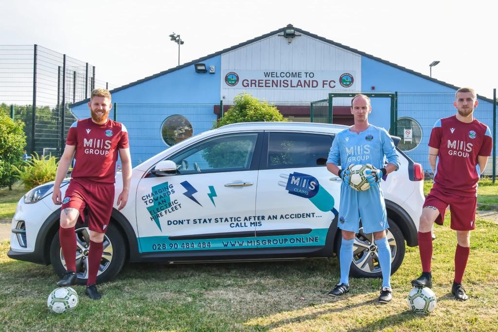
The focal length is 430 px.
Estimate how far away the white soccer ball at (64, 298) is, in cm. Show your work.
Opposite edges: (47, 300), (78, 300)
Physical size ~ 27.1 cm
Apparent size = 78 - 47 = 31 px
Depth = focal length * physical size / apparent size = 430 * 27.1 / 31 = 375.9 cm
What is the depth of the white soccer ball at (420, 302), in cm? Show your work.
Opposite edges: (407, 300), (436, 300)
Physical size ~ 24.9 cm
Apparent size = 436 - 407 = 29 px
Depth = focal length * physical size / apparent size = 430 * 24.9 / 29 = 369.2 cm
